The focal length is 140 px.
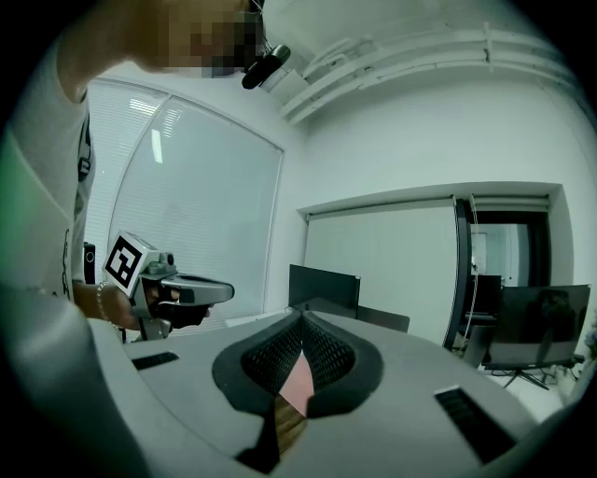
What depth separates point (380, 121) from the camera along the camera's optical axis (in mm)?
969

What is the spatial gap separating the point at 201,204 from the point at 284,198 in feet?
2.61

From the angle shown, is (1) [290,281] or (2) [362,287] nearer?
(2) [362,287]

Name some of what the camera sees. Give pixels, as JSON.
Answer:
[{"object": "desk mat", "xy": [298, 382]}]

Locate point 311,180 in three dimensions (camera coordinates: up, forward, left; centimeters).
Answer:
(65.6, 146.1, -11.6)

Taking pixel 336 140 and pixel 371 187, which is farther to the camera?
pixel 336 140

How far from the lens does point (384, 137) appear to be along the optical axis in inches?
36.73

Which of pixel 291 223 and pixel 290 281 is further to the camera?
pixel 291 223

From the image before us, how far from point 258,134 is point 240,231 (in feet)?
3.27

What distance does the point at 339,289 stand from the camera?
822 mm

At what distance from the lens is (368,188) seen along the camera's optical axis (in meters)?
0.99

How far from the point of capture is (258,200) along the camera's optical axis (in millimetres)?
1252

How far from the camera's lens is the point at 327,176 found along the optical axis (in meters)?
1.30

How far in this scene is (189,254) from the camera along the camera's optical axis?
85.7 cm

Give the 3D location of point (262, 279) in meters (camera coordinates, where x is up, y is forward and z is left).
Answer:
(-0.366, 1.275, 0.356)

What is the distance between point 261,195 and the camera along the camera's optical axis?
1.27m

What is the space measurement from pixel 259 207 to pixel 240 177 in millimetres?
320

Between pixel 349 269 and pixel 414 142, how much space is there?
3.803 feet
